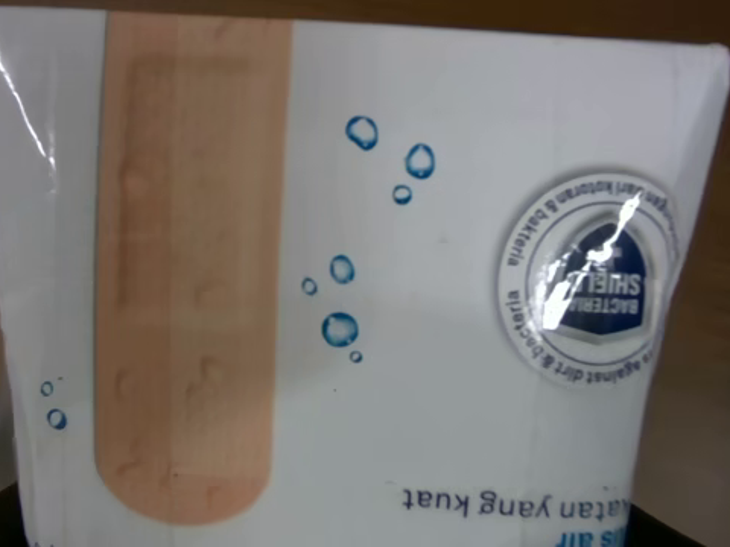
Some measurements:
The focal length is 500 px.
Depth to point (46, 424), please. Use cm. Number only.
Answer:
5.2
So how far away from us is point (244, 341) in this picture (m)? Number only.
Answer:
0.053
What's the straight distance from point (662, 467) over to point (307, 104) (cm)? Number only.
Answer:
29.8
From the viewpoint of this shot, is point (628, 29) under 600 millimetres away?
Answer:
yes
